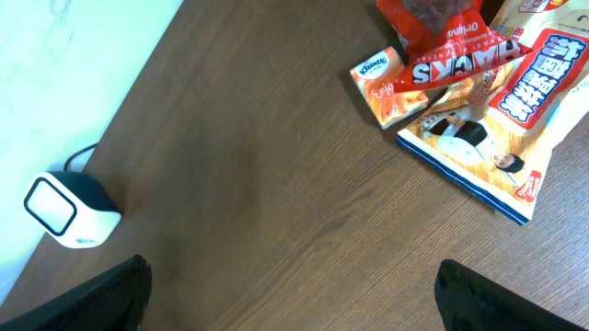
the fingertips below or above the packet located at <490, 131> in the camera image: below
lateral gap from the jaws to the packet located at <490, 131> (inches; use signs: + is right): +6.9
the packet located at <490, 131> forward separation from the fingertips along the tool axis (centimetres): 18.2
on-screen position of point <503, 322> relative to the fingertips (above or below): below
